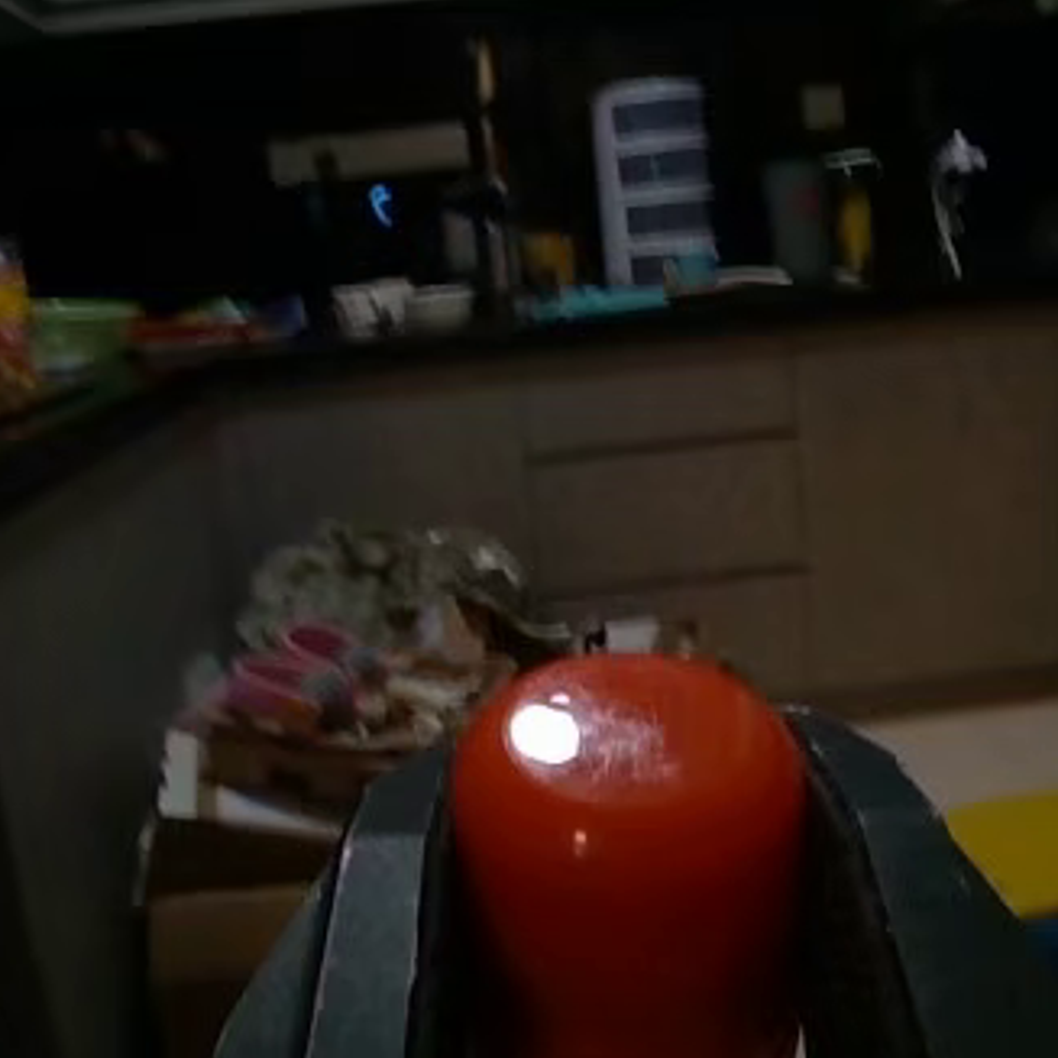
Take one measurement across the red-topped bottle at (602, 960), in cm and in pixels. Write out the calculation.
Actual size ≈ 2.1 cm
Edge pixels: (473, 960), (791, 960)
Size in the image = 791 - 473 = 318 px
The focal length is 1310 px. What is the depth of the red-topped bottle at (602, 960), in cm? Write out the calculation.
Depth = focal length * actual size / size in the image = 1310 * 2.1 / 318 = 8.7 cm
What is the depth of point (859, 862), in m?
0.081
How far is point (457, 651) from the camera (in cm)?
180.8
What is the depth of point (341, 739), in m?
1.394
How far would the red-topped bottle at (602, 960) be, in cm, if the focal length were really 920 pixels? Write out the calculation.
Depth = focal length * actual size / size in the image = 920 * 2.1 / 318 = 6.1 cm
